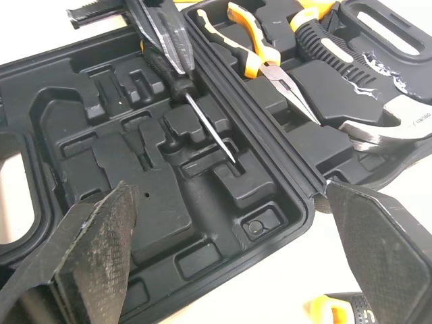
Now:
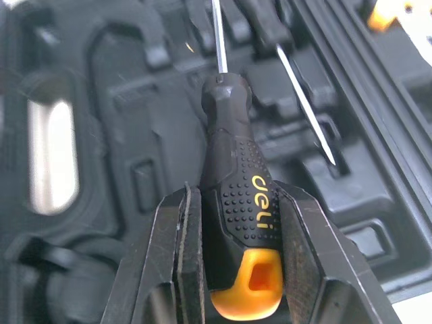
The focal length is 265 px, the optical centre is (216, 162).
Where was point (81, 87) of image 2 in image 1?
[32, 141]
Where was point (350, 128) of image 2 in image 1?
[242, 143]
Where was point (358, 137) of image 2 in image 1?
[248, 147]
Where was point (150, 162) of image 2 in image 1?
[99, 191]
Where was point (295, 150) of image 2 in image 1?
[209, 165]
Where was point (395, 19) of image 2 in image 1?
[259, 70]
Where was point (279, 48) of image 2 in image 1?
[188, 96]
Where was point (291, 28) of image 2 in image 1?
[194, 82]
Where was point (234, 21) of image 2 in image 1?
[152, 81]
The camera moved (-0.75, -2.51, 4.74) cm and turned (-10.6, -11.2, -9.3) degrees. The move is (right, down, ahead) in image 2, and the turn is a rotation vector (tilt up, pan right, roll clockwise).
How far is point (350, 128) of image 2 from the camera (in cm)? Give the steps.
Match in image 1: (242, 143)
Lens distortion: small
Corrected for the turn = (242, 143) rotated by (10.6, 11.2, 9.3) degrees = (305, 100)
Shift in x = 305 − 350 = -45 px
Pixels from centre = 305 − 216 = 89 px
Depth = (focal length × move right − pixels from centre × move ahead) ÷ shift = (265 × (-0.75) − 89 × 4.74) ÷ (-45) = (-198.75 − 421.86) ÷ (-45) = -620.61 ÷ (-45) = 13.8 cm
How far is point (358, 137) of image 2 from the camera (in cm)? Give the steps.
Match in image 1: (248, 147)
Lens distortion: small
Corrected for the turn = (248, 147) rotated by (10.6, 11.2, 9.3) degrees = (310, 105)
Shift in x = 310 − 358 = -48 px
Pixels from centre = 310 − 216 = 94 px
Depth = (focal length × move right − pixels from centre × move ahead) ÷ shift = (265 × (-0.75) − 94 × 4.74) ÷ (-48) = (-198.75 − 445.56) ÷ (-48) = -644.31 ÷ (-48) = 13.4 cm
